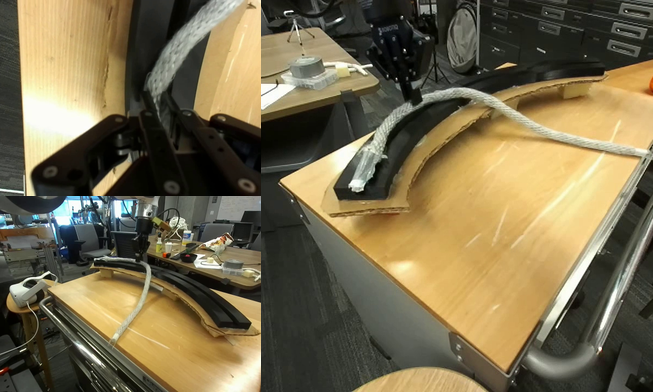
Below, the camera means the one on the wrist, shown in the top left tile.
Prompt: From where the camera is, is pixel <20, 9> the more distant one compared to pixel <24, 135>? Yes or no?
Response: no

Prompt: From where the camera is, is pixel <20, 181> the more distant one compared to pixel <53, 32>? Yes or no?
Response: yes

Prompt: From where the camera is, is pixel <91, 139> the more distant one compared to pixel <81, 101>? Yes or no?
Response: no

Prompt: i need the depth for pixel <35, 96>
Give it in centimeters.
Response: I'd estimate 21.7 cm.

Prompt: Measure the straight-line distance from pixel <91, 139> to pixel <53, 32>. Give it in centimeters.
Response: 13.9 cm or so.

